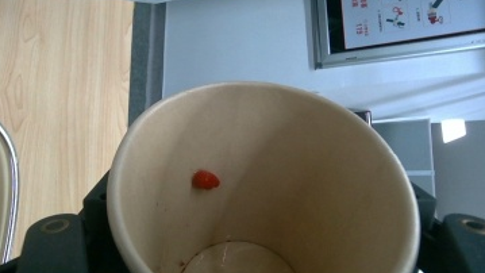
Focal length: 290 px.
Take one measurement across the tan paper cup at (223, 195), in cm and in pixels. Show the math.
True span ≈ 7.2 cm
Edges: (108, 194), (413, 197)
Span in the image = √((413 − 108)² + (197 − 194)²) = 305 px
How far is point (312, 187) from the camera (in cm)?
10.4
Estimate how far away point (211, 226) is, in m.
0.132
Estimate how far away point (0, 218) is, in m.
0.161
